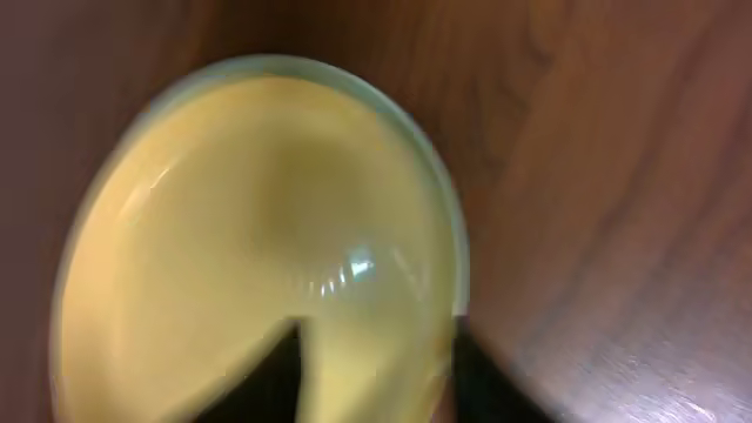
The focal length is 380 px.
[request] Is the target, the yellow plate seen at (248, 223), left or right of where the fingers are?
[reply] left
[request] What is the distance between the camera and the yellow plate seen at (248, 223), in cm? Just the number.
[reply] 18.9
